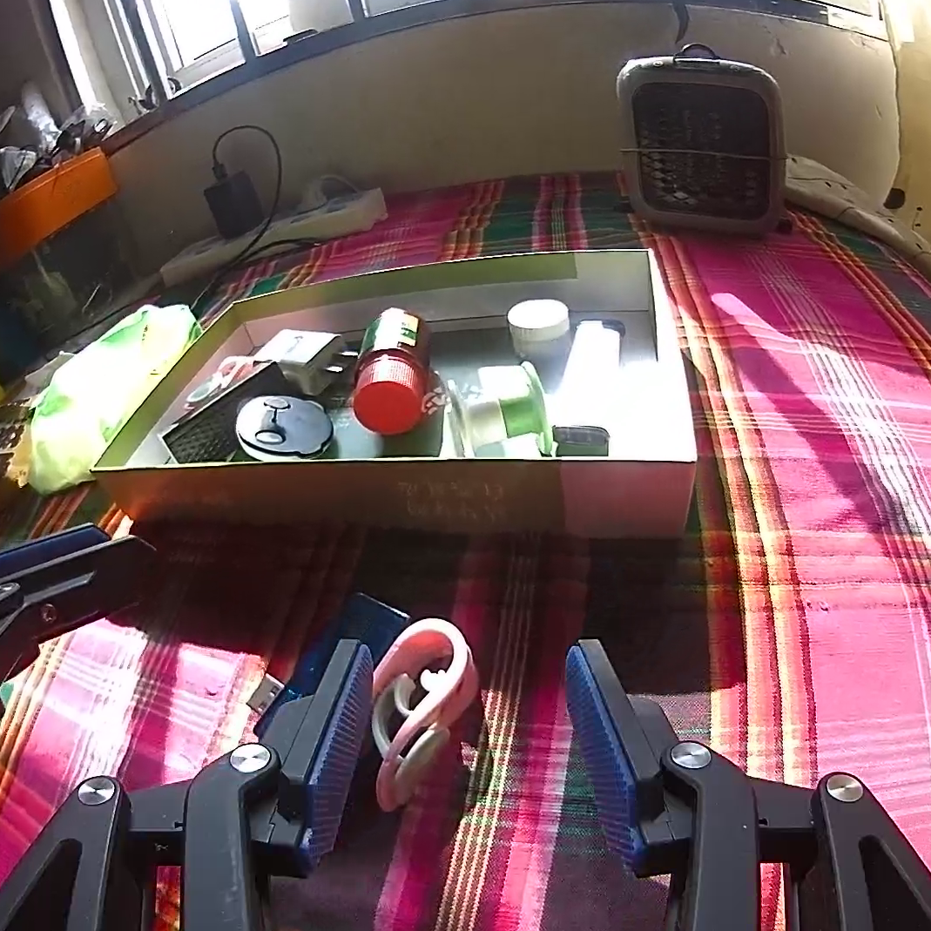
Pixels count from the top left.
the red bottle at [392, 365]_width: 3.1 cm.
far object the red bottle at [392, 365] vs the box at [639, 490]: The red bottle.
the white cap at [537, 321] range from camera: 22.3 cm.
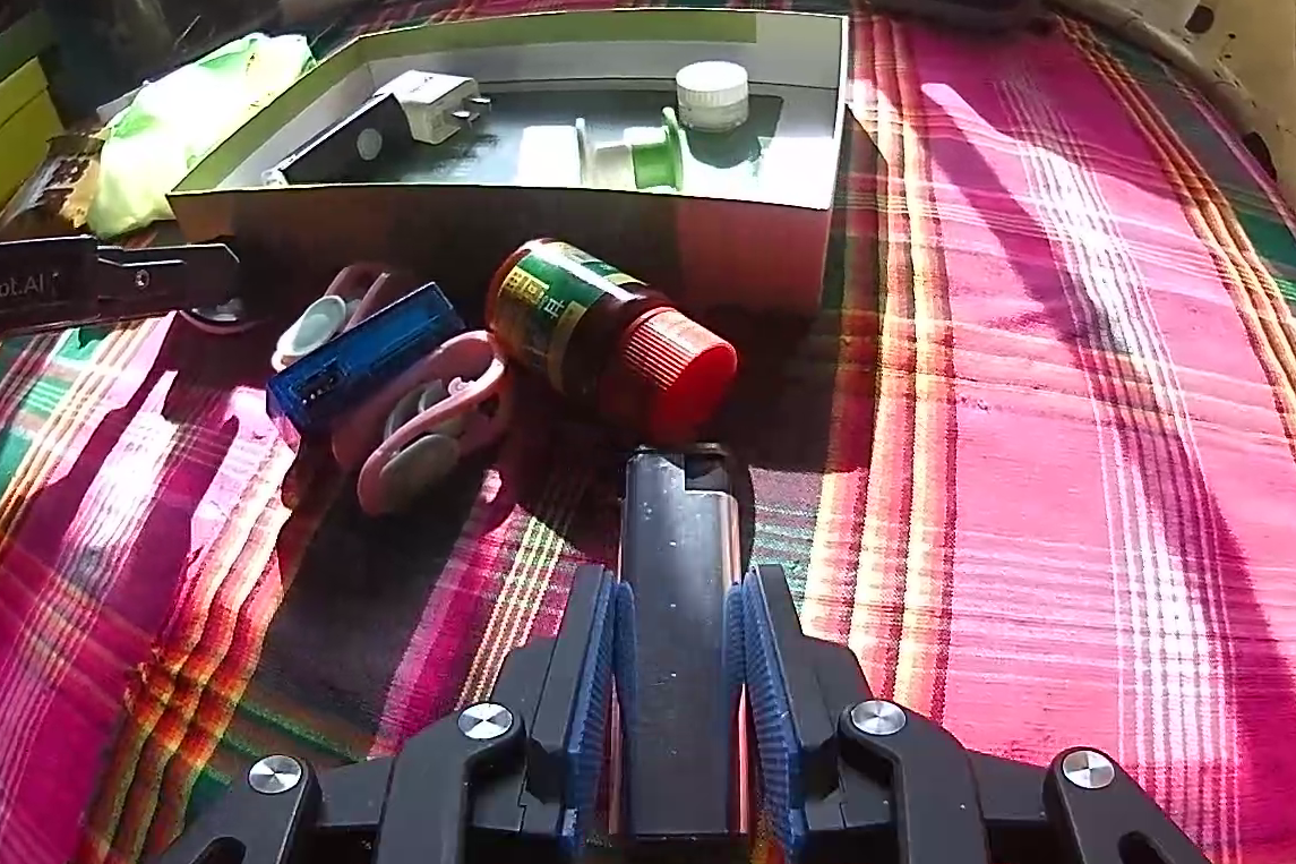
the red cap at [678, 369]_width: 2.5 cm.
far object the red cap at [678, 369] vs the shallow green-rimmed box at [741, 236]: The shallow green-rimmed box.
